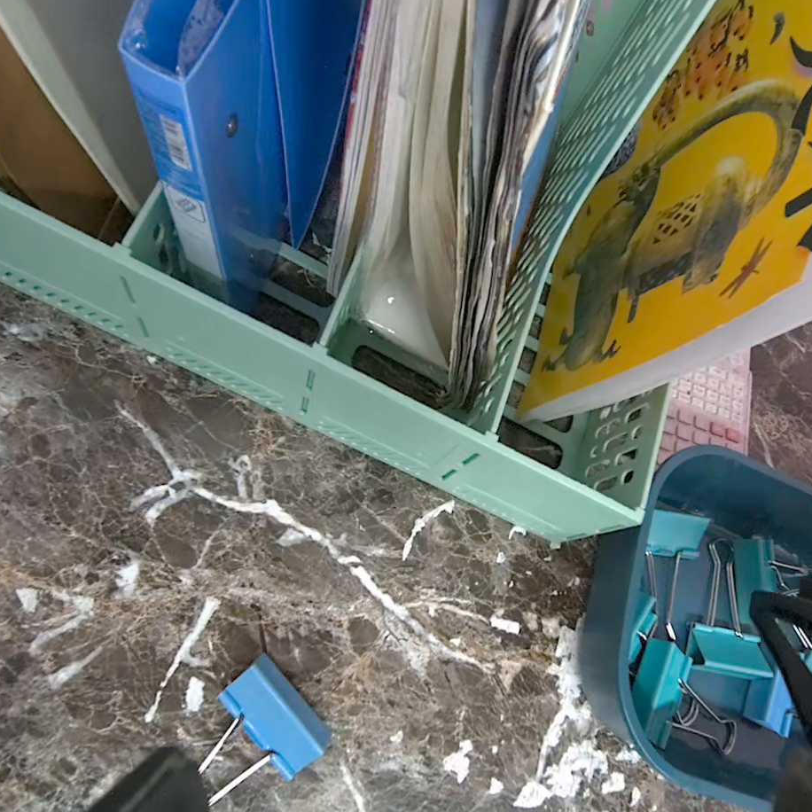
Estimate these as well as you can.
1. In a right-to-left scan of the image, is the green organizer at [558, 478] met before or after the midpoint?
before
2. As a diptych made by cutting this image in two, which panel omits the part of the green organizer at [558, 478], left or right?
left
